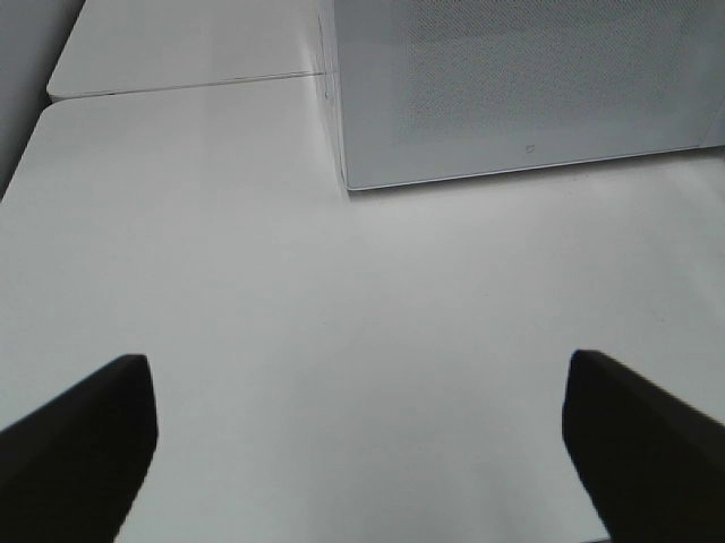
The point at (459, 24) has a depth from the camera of 402 mm.
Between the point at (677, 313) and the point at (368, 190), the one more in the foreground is the point at (677, 313).
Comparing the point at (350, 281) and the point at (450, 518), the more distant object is the point at (350, 281).
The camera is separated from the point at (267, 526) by 338 mm.
